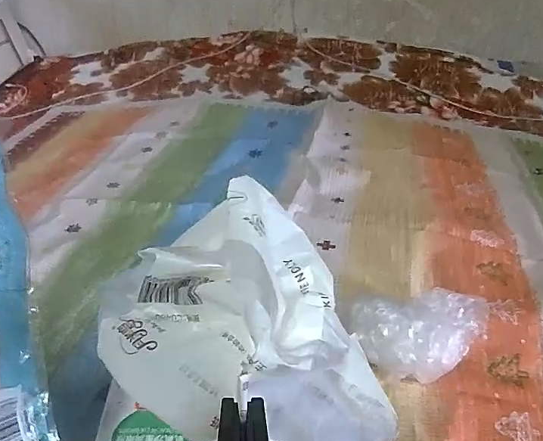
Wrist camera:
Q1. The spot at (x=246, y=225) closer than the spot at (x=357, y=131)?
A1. Yes.

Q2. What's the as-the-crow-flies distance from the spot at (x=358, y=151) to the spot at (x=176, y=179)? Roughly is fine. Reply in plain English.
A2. I'd say 28 centimeters.

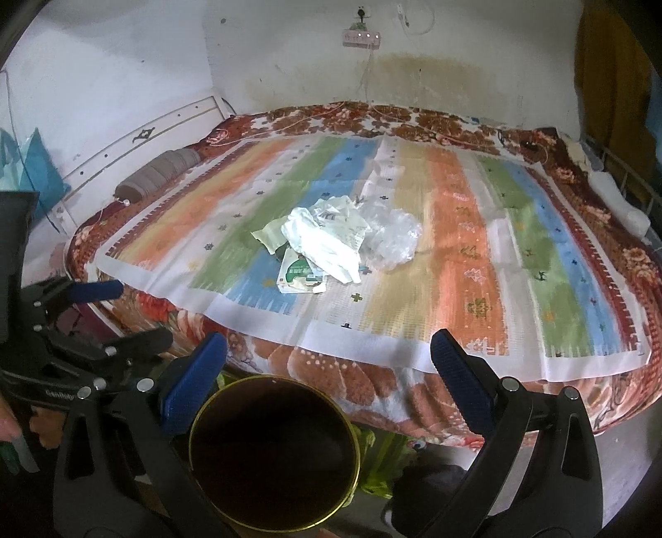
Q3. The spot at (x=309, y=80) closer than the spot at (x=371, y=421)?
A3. No.

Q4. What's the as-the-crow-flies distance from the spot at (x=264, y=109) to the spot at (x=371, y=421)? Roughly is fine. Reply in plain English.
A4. I'd say 158 centimeters.

